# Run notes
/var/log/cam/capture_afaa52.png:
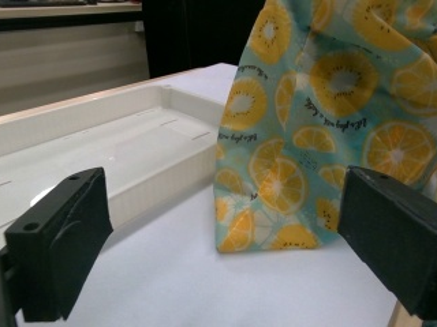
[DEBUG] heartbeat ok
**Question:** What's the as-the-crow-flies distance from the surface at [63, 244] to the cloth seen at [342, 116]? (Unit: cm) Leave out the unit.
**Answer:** 19.7

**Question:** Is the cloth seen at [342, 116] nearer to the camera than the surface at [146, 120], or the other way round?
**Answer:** cloth seen at [342, 116]

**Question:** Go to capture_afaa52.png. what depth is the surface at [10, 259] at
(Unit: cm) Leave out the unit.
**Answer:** 6.1

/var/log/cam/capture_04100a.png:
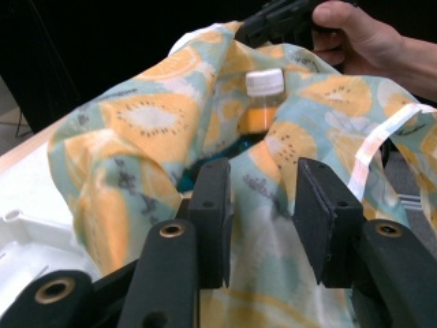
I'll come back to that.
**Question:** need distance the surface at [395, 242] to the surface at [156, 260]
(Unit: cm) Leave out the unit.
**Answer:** 5.2

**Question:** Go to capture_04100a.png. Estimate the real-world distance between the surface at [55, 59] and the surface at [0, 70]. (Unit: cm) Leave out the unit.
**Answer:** 20.9

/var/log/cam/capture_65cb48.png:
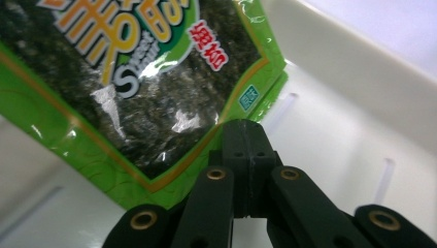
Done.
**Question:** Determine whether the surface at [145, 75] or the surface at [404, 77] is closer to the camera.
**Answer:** surface at [145, 75]

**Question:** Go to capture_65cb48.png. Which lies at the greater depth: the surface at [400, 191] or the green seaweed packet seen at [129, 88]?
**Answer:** surface at [400, 191]

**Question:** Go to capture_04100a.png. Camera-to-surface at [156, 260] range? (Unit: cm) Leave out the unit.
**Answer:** 6.1

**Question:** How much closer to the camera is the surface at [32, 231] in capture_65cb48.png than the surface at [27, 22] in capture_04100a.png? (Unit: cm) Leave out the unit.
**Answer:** 109.8

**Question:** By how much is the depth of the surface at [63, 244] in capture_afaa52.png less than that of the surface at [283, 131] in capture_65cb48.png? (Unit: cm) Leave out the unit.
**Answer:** 5.6

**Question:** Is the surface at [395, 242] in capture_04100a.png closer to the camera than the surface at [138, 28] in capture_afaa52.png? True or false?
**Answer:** True

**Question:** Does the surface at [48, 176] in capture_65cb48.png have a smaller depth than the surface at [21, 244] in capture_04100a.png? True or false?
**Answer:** True

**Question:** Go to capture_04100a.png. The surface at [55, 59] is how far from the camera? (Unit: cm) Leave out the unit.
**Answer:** 130.8

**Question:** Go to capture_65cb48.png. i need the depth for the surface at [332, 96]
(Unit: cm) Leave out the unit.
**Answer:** 13.8

